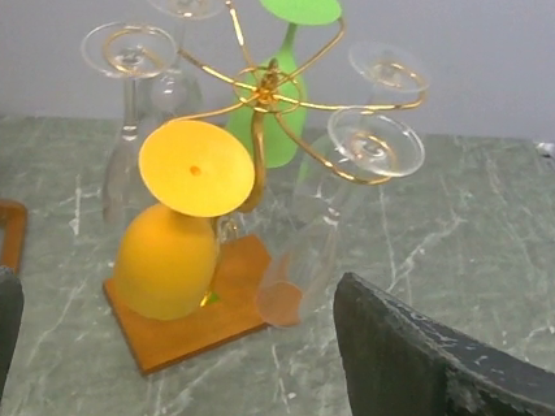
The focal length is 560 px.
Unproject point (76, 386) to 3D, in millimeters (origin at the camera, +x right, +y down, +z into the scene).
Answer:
(-210, 187, 561)

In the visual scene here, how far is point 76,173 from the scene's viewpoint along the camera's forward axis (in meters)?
0.744

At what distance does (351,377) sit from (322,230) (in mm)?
323

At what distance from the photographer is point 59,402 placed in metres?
0.546

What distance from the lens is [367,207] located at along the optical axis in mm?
863

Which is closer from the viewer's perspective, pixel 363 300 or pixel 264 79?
pixel 363 300

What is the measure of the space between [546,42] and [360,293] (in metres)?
0.935

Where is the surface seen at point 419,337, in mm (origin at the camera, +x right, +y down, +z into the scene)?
(24, 22, 99)

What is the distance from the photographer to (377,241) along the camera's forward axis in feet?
2.703

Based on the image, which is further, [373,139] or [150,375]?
[150,375]

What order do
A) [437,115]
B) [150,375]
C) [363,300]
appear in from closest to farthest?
[363,300] → [150,375] → [437,115]

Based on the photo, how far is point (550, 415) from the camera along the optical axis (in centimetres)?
6.1

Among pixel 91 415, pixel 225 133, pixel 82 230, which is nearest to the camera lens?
pixel 225 133

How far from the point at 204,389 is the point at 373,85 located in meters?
0.365

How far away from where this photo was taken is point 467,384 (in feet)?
0.258

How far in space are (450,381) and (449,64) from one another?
2.978 feet

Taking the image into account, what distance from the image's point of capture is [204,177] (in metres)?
0.355

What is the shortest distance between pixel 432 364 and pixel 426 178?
890 millimetres

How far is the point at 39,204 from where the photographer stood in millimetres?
695

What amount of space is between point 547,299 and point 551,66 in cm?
38.7

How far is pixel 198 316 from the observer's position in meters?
0.638

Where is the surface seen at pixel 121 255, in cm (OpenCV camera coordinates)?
(-12.5, 3.8, 43.8)

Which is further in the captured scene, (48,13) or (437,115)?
(437,115)
